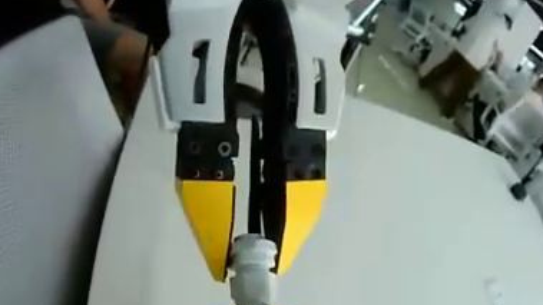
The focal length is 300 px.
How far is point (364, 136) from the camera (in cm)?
53.5
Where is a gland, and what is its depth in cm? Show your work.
Position in the image: (254, 274)
Edge pixels: (228, 271), (274, 274)
Size in pixels = √((274 − 228)² + (274 − 271)²) = 46 px
Physical size ≈ 1.9 cm
Depth = focal length × physical size / size in pixels = 300 × 1.9 / 46 = 12.4 cm
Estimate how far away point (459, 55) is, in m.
2.776
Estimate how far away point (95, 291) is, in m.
0.228
